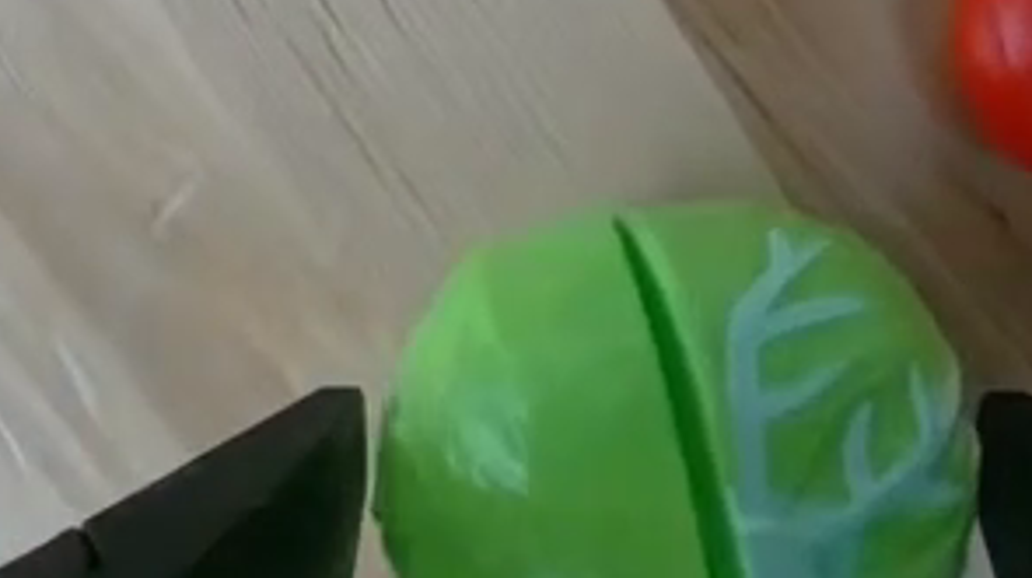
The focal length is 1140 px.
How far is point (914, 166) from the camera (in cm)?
11.1
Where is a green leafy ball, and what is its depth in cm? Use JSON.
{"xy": [673, 467], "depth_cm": 8.5}
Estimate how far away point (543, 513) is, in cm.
8.5
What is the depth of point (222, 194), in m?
0.116
